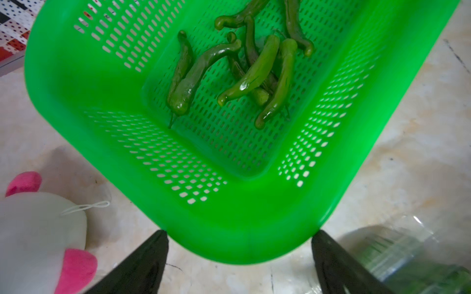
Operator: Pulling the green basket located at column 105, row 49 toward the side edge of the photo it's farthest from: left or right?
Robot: right
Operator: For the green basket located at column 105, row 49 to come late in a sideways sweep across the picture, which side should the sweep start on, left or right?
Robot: right
